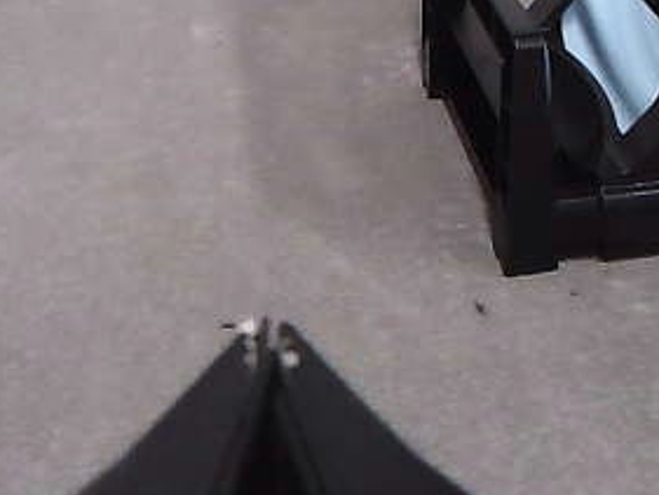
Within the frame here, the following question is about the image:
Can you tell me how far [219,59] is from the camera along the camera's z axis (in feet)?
1.415

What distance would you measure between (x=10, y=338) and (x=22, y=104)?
13.5 centimetres

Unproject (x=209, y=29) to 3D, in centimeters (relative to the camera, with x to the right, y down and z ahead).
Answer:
(-5.2, -9.4, 45.2)

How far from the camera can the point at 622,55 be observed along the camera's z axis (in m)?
0.375

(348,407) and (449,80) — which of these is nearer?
(348,407)

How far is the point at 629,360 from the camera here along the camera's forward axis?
0.959 feet

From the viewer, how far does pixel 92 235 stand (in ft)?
1.129

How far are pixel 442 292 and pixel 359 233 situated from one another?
0.037 meters

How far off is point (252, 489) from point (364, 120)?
0.946 ft

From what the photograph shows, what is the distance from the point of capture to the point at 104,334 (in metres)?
0.309

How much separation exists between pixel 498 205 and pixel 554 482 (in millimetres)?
86

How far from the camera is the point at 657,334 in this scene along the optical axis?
0.980 feet

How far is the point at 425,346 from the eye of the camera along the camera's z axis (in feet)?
0.985

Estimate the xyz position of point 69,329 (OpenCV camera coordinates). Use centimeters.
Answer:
(-7.6, 2.4, 31.1)

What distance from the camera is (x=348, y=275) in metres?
0.323

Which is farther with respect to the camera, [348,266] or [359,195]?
[359,195]

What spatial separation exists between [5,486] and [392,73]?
0.220 meters

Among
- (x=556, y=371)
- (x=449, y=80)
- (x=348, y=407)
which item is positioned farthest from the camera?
(x=449, y=80)

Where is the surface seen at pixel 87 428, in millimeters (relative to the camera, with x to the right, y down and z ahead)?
(-63, 47, 282)

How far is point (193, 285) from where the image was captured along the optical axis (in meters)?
0.324

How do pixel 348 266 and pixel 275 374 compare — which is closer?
pixel 275 374

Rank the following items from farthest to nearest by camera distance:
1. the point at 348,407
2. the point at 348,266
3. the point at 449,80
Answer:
the point at 449,80 > the point at 348,266 > the point at 348,407

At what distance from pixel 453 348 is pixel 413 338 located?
11mm
